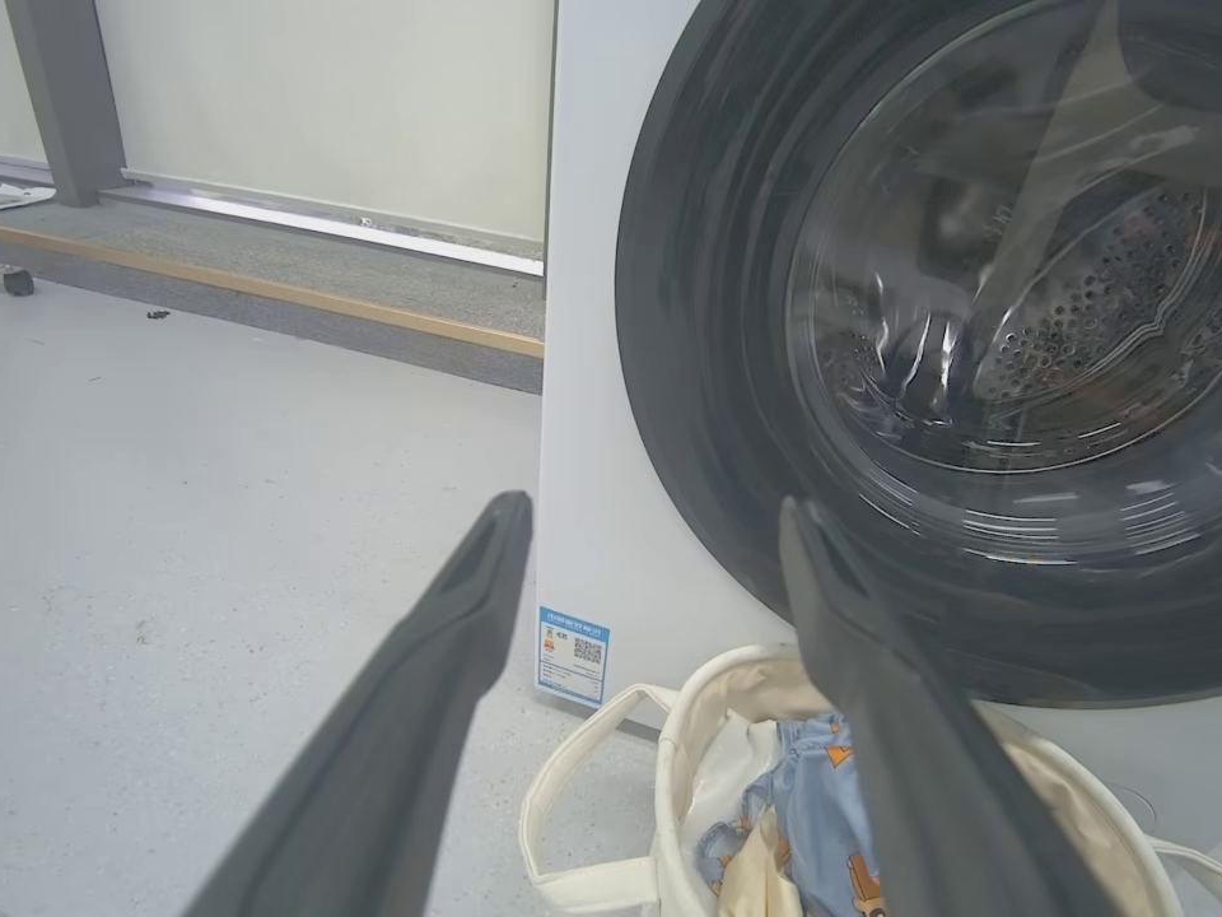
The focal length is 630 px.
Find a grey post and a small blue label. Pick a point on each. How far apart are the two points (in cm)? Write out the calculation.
Grey post: at (84, 103), depth ≈ 129.1 cm
Small blue label: at (570, 638), depth ≈ 52.6 cm
Gap in the image plane ≈ 150.1 cm
Depth gap = 129.1 - 52.6 = 76.5 cm
Straight-line distance = √(gap in the image plane² + depth gap²) = √(150.1² + 76.5²) = 168.5 cm
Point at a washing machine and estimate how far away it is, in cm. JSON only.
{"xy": [1017, 269], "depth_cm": 34.1}
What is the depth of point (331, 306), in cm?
112.0
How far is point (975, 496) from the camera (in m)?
0.40
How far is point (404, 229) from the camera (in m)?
1.32
